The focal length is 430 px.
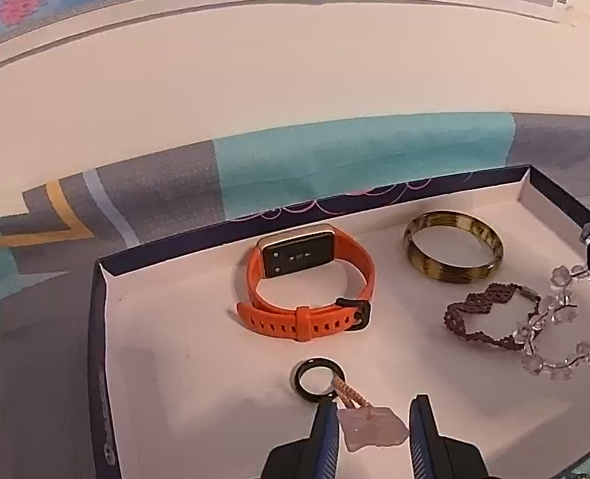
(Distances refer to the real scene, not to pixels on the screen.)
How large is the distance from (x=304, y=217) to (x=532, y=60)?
0.27 metres

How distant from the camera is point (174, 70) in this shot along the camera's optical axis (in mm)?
264

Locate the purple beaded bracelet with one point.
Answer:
[488, 319]

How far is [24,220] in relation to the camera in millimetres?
259

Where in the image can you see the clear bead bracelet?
[573, 333]

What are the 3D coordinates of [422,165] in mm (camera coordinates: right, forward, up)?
(99, 328, 61)

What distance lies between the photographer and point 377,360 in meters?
0.19

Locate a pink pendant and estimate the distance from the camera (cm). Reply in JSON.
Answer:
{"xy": [373, 427], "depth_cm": 12.0}

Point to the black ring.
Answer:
(317, 379)

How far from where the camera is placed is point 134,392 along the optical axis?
0.18 meters

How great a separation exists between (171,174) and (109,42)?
102mm

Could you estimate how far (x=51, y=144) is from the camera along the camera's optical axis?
0.26m

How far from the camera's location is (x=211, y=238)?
9.21 inches

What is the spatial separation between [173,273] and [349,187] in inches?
5.95

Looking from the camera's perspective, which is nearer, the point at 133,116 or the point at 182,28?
the point at 182,28

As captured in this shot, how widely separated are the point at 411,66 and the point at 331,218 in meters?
0.15

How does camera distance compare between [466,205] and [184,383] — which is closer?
[184,383]

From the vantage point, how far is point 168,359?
0.20 meters

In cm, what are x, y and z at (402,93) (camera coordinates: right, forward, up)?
(8.0, 31.6, 11.7)

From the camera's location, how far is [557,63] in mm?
327

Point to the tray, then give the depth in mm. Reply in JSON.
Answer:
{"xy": [106, 411], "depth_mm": 153}

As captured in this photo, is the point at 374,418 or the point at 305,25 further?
the point at 305,25
